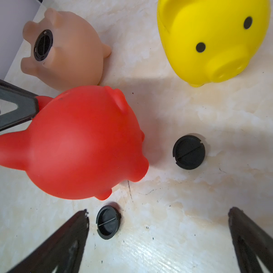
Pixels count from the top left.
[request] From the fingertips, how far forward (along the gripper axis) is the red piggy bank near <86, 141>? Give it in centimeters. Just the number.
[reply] 4.0
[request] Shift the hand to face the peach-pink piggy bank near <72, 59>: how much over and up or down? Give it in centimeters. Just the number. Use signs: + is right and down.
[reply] -12.3, -7.6
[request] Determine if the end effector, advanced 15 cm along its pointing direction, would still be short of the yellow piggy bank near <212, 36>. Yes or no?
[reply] no
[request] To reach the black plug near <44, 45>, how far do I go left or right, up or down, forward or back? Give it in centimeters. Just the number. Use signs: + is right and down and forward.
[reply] -16.6, -9.3, 18.5
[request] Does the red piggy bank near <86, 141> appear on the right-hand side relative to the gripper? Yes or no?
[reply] no
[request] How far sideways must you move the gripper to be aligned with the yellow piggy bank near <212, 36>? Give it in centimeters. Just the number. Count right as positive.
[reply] 4.3
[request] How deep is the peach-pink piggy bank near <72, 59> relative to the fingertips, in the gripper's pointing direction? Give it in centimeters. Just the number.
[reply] 17.4
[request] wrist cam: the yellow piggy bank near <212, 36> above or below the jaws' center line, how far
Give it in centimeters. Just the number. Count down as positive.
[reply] -9.7
